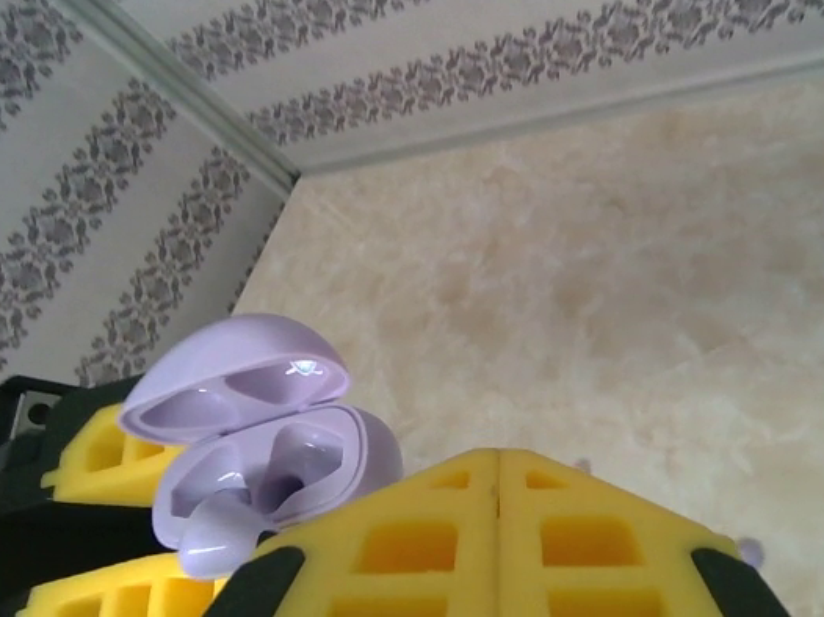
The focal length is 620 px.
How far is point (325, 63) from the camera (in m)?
0.738
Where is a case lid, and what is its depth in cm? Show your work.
Pixel: (248, 370)
Edges: (122, 409), (327, 344)
Apparent size = sqrt((327 - 122)^2 + (409 - 344)^2) = 215 px
Real size: about 4.1 cm
Distance from the camera = focal length * real size / apparent size = 620 * 4.1 / 215 = 11.8 cm
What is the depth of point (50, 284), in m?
0.685
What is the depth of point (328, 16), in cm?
67.4
